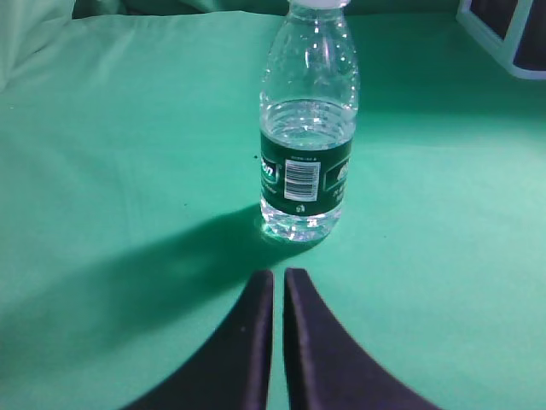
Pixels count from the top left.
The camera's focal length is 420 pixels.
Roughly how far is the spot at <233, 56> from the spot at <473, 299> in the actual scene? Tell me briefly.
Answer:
I get 42.3 cm.
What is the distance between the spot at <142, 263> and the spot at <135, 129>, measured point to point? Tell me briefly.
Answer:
Best guess: 17.9 cm.
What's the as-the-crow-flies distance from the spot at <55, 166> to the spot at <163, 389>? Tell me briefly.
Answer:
Around 36.0 cm, point to point.
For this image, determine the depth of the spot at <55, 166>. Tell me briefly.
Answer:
Somewhere near 37.4 cm.
